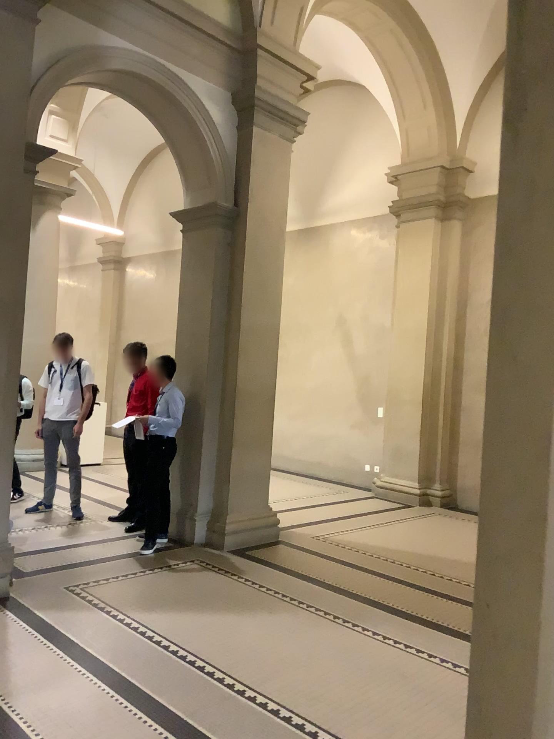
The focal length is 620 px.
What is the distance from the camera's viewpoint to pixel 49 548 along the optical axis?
499cm

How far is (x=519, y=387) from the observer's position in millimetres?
1180

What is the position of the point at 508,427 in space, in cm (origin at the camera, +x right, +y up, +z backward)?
(45, -13, -120)

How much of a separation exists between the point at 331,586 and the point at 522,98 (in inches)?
164

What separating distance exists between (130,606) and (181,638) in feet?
1.87

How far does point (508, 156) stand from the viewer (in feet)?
4.06

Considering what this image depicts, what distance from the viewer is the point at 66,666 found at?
3209mm

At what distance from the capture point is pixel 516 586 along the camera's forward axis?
1.16 metres

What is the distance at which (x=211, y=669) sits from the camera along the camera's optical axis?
3.27 meters

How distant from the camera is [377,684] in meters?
3.24

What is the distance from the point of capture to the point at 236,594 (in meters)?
4.42

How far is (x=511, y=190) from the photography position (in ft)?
4.03

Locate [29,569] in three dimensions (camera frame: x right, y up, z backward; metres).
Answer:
(-1.83, -1.53, -4.57)

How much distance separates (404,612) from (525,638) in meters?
3.38

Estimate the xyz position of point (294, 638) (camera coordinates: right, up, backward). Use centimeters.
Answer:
(11, -168, -376)

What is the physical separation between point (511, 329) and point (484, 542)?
428 mm
